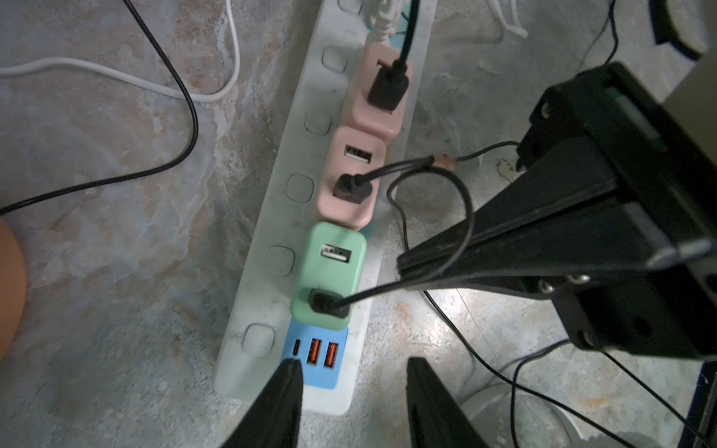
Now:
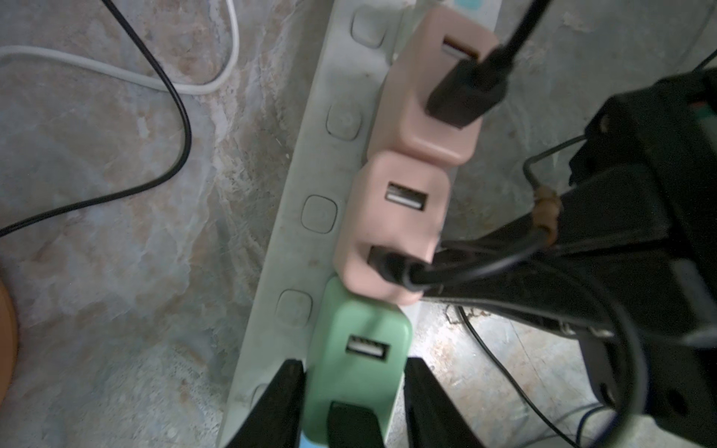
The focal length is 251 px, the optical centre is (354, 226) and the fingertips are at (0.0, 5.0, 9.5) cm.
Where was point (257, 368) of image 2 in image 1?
[249, 309]
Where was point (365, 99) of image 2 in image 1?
[333, 106]
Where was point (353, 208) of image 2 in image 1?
[323, 164]
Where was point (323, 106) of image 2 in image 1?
[302, 110]
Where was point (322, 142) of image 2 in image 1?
[301, 135]
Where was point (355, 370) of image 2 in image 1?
[328, 269]
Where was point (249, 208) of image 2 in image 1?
[242, 190]
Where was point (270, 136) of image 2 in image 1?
[261, 135]
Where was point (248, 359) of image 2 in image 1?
[241, 302]
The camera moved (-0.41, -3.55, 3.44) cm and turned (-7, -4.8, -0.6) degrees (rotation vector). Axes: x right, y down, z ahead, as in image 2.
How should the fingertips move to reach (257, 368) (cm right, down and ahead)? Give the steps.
Same point in image 1: (249, 309)
Lens distortion: small
Without the rotation = (249, 309) rotated by (7, 4.8, 0.6) degrees = (275, 273)
Disparity in y = 273 - 368 = -95 px
Pixels from centre = 273 - 226 = 47 px
Depth = (focal length × move down - pixels from centre × move ahead) / disparity = (251 × (-3.55) - 47 × 3.44) / (-95) = (-891.05 - 161.68) / (-95) = -1052.73 / (-95) = 11.1 cm
Right of the camera ≈ -4.3 cm
Down from the camera ≈ 5.9 cm
From the fingertips = (right, down, depth) - fingertips = (-4.3, 5.9, 11.1) - (0.0, 5.0, 9.5) = (-4.3, 0.9, 1.6) cm
Is that point where the fingertips would close? maybe
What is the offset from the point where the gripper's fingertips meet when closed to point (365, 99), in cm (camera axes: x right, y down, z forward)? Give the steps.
Same point in image 1: (333, 106)
Lens distortion: small, but non-square pixels can throw off triangulation
Depth by eye ≈ 11.2 cm
Right of the camera ≈ 0.5 cm
Down from the camera ≈ -5.3 cm
From the fingertips = (right, down, depth) - fingertips = (0.5, -5.3, 11.2) - (0.0, 5.0, 9.5) = (0.5, -10.3, 1.7) cm
Is that point where the fingertips would close? no
